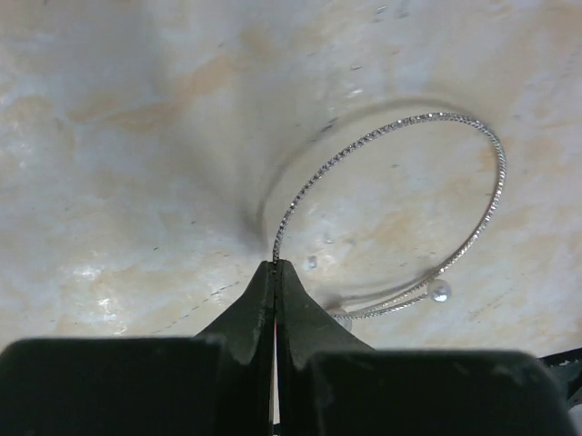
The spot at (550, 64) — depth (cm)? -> 13.7 cm.
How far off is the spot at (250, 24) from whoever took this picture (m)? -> 0.105 m.
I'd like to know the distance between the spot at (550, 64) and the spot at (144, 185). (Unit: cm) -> 14.4 cm.
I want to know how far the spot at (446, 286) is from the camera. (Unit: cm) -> 21.1 cm.
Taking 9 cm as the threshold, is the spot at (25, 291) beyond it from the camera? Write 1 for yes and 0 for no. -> 1
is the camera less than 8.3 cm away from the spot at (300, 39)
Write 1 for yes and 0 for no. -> 0
